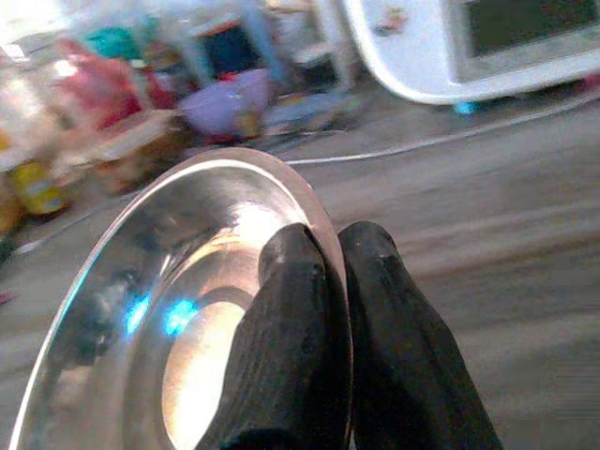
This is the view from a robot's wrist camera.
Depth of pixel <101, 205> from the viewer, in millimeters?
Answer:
Depth: 479 millimeters.
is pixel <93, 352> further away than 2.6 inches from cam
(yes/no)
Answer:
Yes
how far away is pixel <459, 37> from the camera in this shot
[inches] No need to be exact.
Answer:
That's 12 inches.
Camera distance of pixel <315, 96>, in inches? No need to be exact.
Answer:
Looks like 19 inches.
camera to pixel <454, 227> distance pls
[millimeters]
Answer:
About 212 millimeters.
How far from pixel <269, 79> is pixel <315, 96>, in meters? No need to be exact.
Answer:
It comes to 0.07 meters.
